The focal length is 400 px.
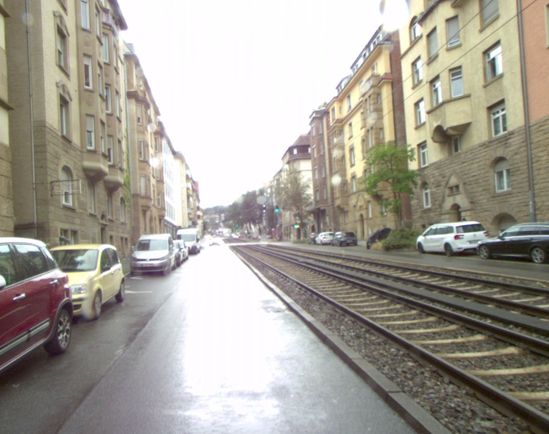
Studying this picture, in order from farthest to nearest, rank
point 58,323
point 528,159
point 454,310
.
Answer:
point 528,159, point 454,310, point 58,323

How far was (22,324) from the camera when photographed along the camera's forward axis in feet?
13.4

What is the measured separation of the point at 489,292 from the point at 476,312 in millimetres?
3514

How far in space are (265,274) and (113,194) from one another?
544 inches

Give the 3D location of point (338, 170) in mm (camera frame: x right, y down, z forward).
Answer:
(7366, -5692, 52216)

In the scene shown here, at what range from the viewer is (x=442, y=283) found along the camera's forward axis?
12848mm

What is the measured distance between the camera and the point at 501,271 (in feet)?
49.1

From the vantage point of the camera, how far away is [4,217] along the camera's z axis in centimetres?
1172

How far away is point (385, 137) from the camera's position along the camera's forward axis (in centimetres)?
4010

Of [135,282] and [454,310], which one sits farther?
[135,282]

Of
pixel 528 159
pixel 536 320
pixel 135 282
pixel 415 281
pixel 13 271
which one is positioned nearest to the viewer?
pixel 13 271

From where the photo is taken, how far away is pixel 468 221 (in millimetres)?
24909

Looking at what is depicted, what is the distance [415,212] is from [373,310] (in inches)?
1083

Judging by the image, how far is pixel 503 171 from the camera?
996 inches

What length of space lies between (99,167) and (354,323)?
57.3ft

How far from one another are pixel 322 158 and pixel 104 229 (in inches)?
1664

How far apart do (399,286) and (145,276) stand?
34.4 ft

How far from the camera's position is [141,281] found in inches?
608

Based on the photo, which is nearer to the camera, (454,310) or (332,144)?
(454,310)

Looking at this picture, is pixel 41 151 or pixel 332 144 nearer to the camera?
pixel 41 151

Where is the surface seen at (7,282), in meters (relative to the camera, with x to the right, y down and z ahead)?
(-2.98, 0.72, 4.05)

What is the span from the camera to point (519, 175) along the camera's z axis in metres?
23.6

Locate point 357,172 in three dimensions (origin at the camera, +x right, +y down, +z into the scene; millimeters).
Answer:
(8907, -4907, 48104)
